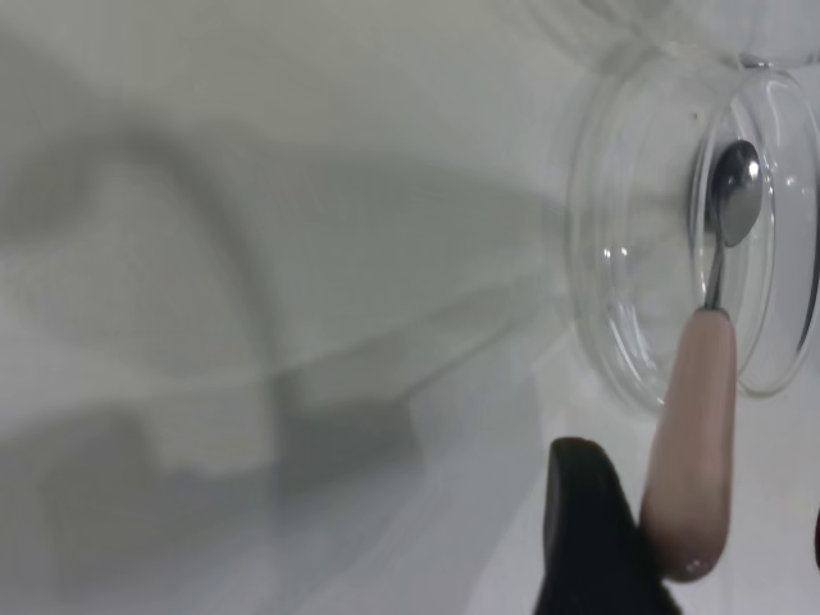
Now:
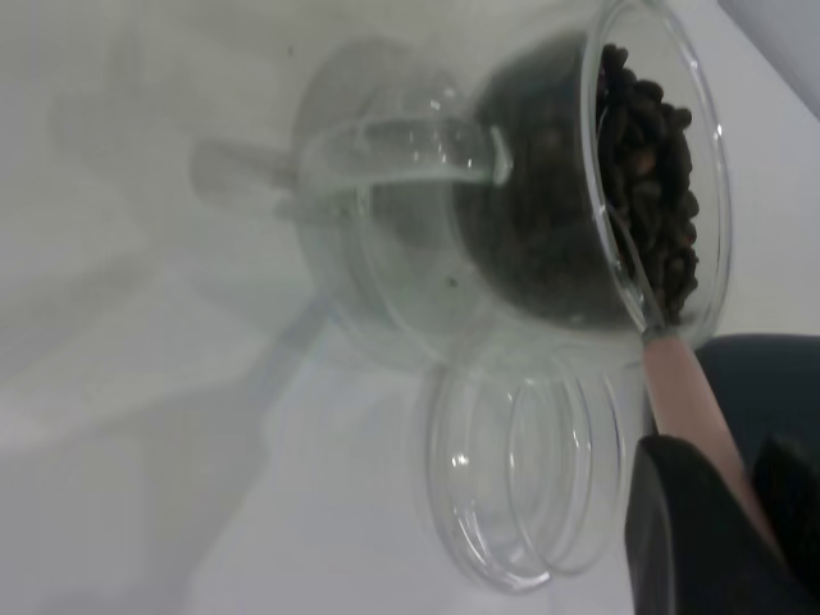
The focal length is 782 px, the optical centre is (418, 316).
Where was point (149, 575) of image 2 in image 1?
[197, 215]
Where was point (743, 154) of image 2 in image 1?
out of view
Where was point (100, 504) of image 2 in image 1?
[123, 75]
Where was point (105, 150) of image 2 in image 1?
out of view
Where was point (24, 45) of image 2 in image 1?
out of view
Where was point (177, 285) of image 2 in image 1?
out of view
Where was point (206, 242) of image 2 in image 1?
out of view
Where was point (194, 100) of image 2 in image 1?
out of view
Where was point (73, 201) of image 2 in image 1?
out of view
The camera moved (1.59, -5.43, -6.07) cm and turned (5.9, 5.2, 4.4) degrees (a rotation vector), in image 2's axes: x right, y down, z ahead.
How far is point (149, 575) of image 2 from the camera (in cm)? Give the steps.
Match in image 1: (197, 215)
Lens distortion: small
Without the rotation = (197, 215) rotated by (-5.9, -5.2, -4.4) degrees = (116, 315)
Parallax in y = 315 − 575 = -260 px
Pixels from centre = 315 − 316 = -1 px
Depth = (focal length × move down − pixels from centre × move ahead) / parallax = (782 × (-5.43) − (-1) × (-6.07)) / (-260) = (-4246.26 − 6.07) / (-260) = -4252.33 / (-260) = 16.4 cm
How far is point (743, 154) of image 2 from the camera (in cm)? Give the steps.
Match in image 1: out of view, so can't triangulate
Depth by eye ≈ 49.6 cm
